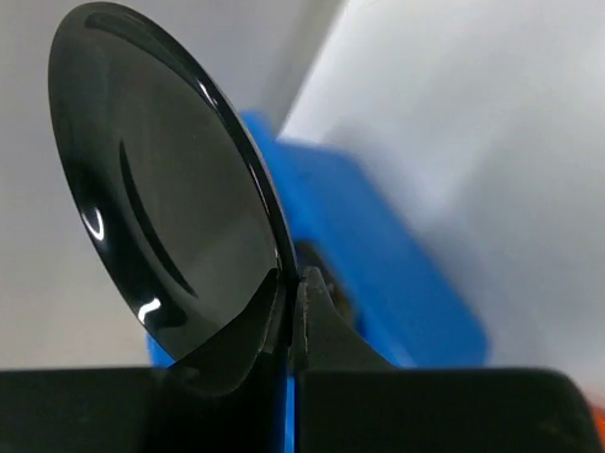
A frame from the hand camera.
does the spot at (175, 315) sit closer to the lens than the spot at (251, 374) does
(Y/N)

N

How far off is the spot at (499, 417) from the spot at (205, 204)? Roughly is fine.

Approximately 14 centimeters.

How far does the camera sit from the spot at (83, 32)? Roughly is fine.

Its depth is about 15 centimeters.

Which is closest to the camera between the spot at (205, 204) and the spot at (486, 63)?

The spot at (205, 204), by the look of it.

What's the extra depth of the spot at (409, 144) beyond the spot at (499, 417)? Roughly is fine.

40 centimeters.

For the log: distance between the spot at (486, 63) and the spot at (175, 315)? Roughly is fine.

About 30 centimeters, straight-line.

